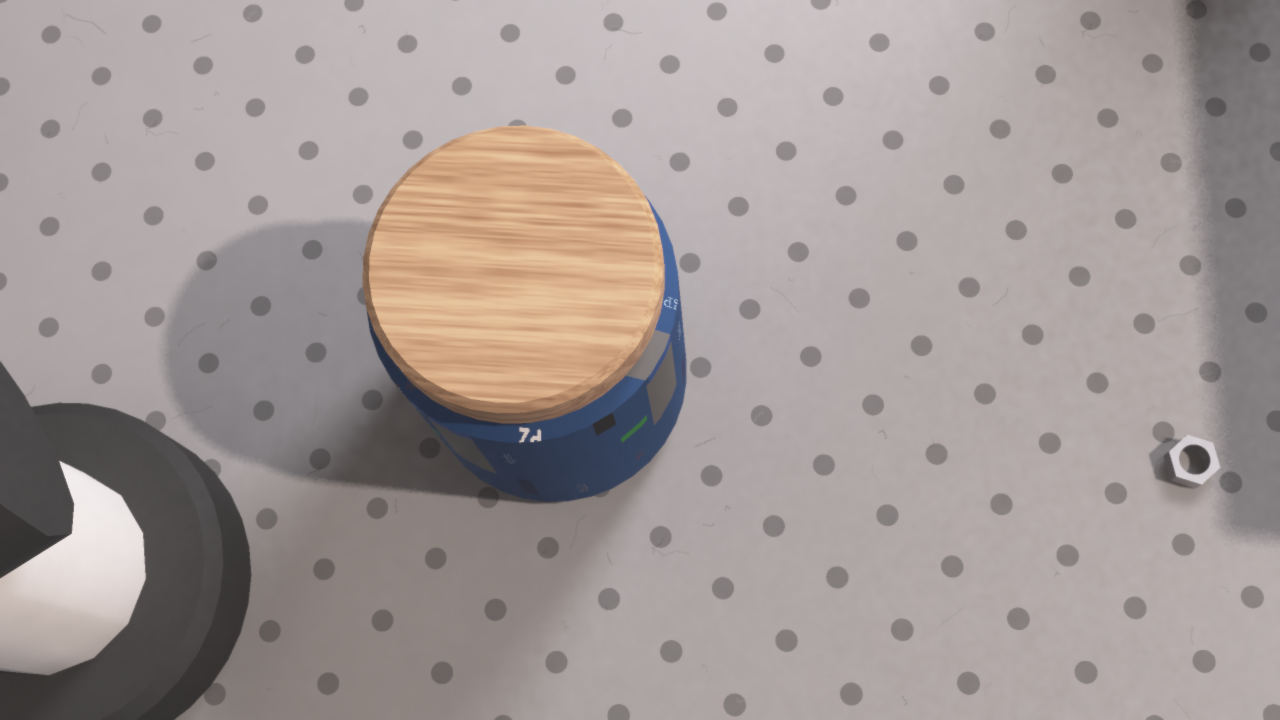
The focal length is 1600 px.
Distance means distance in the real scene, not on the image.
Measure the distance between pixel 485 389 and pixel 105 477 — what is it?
0.139m

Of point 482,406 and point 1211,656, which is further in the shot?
point 1211,656

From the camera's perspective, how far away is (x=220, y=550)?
44.1 centimetres

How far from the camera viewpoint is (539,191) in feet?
1.244

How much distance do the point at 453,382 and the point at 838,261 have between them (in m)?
0.160

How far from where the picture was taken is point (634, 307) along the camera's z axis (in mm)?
371

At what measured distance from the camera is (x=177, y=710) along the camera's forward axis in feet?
1.480

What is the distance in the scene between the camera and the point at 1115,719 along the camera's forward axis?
17.61 inches

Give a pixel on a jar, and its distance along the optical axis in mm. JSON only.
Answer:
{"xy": [529, 310], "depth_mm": 372}

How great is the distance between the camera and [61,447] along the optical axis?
0.447m

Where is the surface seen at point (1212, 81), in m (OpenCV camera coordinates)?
(0.177, -0.086, 0.494)

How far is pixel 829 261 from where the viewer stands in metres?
0.486

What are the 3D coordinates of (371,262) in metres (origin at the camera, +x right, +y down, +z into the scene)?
(-0.063, -0.023, 0.377)

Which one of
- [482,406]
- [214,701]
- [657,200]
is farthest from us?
[657,200]

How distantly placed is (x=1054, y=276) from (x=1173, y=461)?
6.5 cm

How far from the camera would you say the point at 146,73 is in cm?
51.4

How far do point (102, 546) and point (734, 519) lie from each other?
17.5 cm

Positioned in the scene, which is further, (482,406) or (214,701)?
(214,701)
